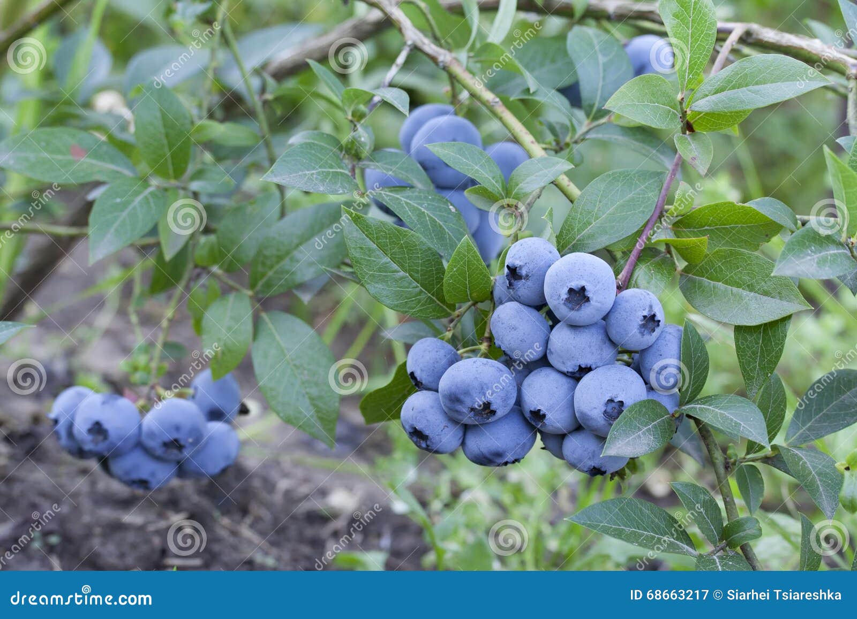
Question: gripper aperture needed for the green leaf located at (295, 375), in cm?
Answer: Maybe 2.1 centimetres.

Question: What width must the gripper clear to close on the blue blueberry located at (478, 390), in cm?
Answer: 1.6 centimetres or so.

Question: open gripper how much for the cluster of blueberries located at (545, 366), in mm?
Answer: About 59 millimetres.

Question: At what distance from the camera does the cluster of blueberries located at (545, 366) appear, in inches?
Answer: 8.8 inches or so.

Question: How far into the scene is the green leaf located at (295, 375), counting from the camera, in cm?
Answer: 27.9 centimetres, roughly.

